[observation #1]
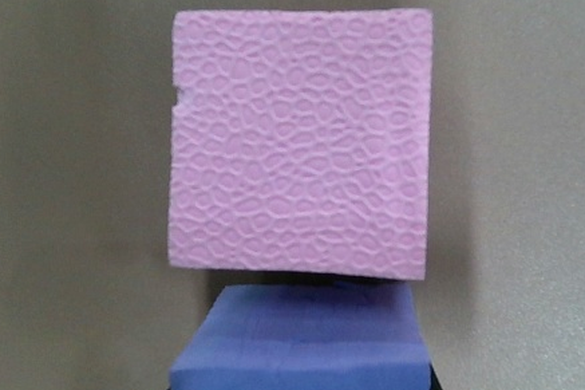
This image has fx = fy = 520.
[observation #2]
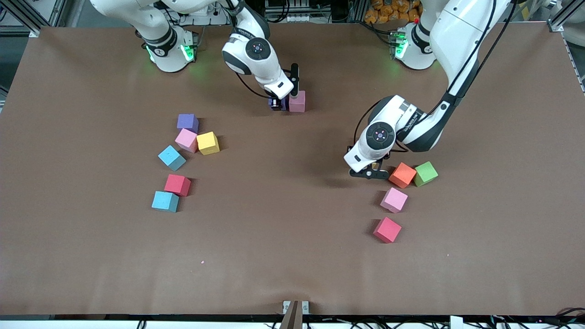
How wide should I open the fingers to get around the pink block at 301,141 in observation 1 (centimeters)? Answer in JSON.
{"estimate_cm": 6.0}

